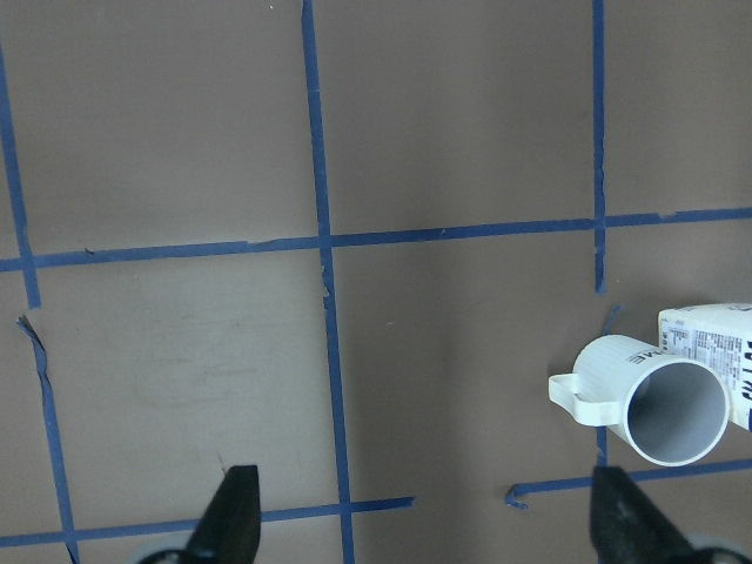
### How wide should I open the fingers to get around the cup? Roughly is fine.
About 7 centimetres

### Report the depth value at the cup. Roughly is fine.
About 47 centimetres

